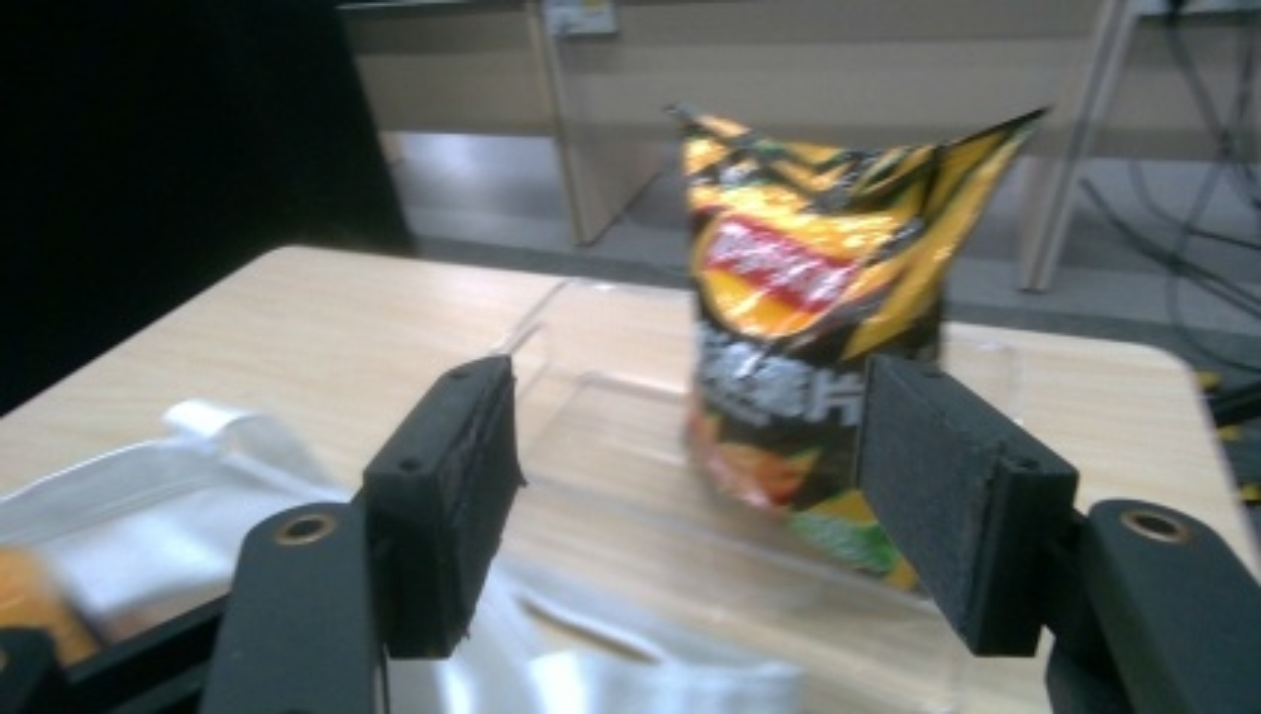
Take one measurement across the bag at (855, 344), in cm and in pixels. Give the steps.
Real size ≈ 17.7 cm
Endpoints: (854, 566), (857, 149)
Size in the image = sqrt((857 - 854)^2 + (566 - 149)^2) = 417 px
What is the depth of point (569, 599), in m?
0.318
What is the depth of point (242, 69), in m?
1.292
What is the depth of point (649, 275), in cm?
169.6
